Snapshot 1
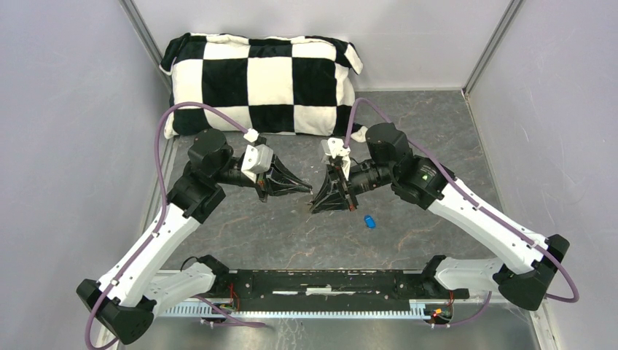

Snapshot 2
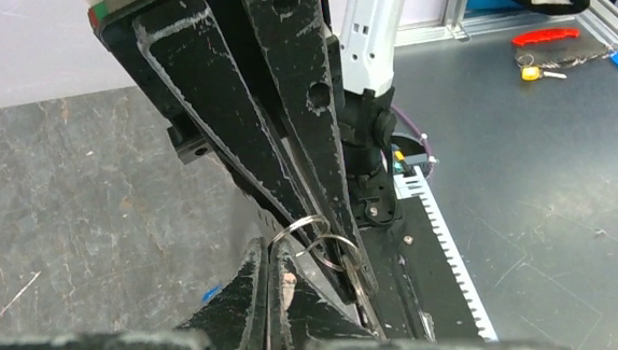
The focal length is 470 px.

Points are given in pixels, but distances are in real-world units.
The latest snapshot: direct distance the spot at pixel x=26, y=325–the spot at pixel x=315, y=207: 495 mm.
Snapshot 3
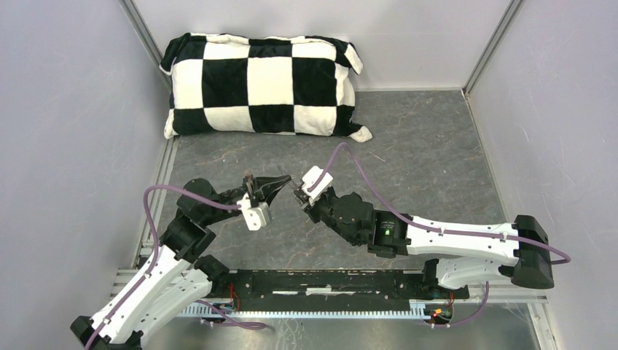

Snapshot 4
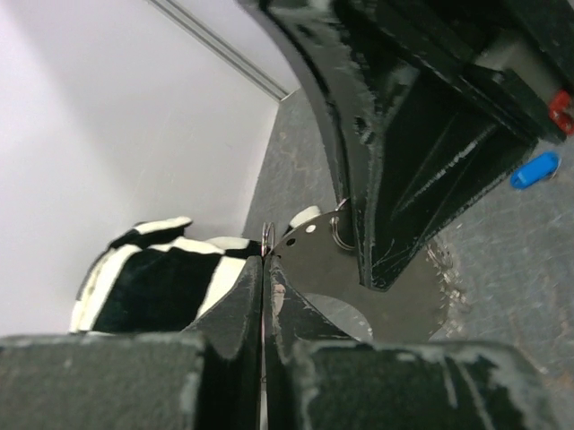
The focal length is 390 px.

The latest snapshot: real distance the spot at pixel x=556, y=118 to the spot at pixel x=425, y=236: 58 mm.
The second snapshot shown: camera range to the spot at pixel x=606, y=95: 721 mm.
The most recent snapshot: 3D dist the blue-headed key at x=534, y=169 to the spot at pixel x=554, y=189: 29 mm.
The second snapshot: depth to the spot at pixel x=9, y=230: 586 mm.
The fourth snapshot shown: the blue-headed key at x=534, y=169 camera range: 405 mm.
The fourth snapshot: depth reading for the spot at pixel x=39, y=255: 610 mm.
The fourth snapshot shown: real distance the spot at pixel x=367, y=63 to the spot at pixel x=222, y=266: 475 mm.
